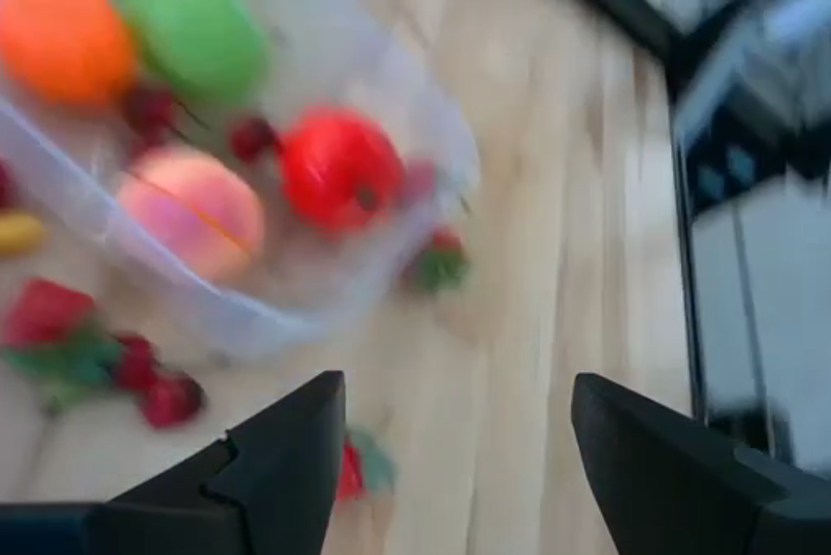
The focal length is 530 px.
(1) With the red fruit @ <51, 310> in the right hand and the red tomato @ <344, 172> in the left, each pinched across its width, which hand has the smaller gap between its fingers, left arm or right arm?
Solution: Right arm.
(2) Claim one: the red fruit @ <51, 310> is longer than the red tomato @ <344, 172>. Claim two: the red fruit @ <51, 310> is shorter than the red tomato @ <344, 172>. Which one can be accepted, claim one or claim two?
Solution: Claim two.
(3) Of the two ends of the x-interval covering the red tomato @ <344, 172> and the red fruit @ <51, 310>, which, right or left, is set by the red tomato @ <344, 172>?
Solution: Right.
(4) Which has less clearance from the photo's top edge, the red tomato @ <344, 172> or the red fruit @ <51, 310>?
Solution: The red tomato.
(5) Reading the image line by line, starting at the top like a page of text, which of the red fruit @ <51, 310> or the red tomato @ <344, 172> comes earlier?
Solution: The red tomato.
